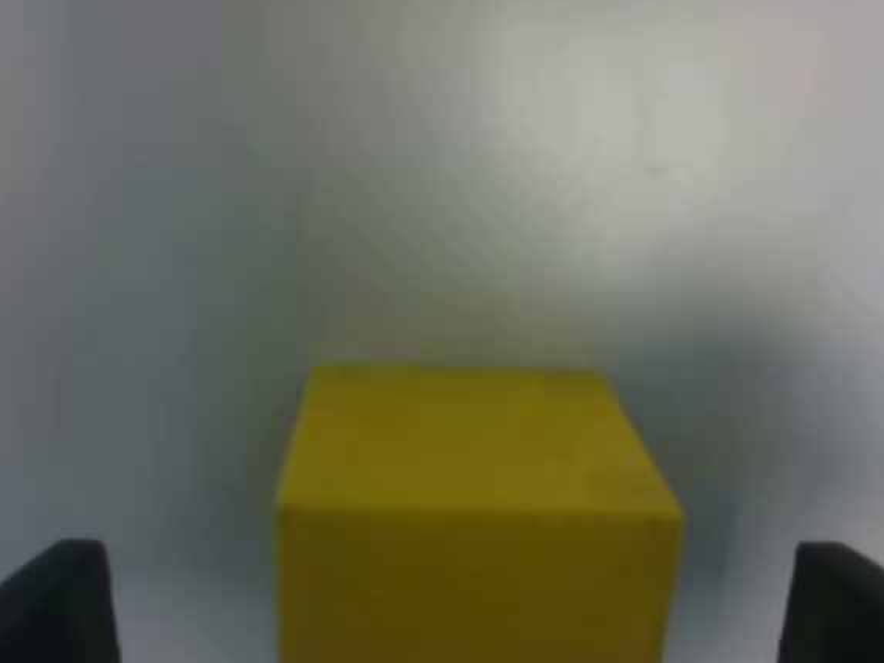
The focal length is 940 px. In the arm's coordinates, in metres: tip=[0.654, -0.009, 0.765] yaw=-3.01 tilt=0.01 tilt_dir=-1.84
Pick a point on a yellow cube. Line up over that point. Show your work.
Yellow cube: pixel (475, 536)
Going straight down, the gripper lands at: (454, 576)
Gap right in the picture ≈ 0.002 m
Gap up in the picture ≈ 0.021 m
Picture right, in the arm's axes = (cos(yaw), sin(yaw)) = (cos(-3.01), sin(-3.01)) = (-0.991, -0.131)
Picture up, in the arm's axes = (-sin(yaw), cos(yaw)) = (0.131, -0.991)
Move = gap right × picture right + gap up × picture up = 0.002 × (-0.991, -0.131) + 0.021 × (0.131, -0.991) = (0.001, -0.021) m
New position = tip + move = (0.654, -0.009) + (0.001, -0.021) = (0.655, -0.030) m
Distance to move = √(0.001² + (-0.021)²) = 0.021 m
Already lined up (within 0.02 m)? 0.021 ≥ 0.02, so no
